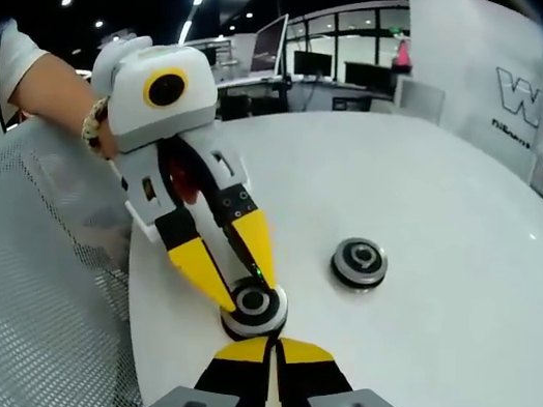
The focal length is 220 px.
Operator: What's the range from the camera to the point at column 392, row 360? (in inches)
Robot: 3.7 in
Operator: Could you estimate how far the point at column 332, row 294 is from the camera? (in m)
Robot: 0.141 m
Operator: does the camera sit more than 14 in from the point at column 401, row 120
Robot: yes
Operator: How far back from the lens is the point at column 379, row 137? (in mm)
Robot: 464 mm
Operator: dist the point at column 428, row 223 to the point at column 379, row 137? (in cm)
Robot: 32.6 cm
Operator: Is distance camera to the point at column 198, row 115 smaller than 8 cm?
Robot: no
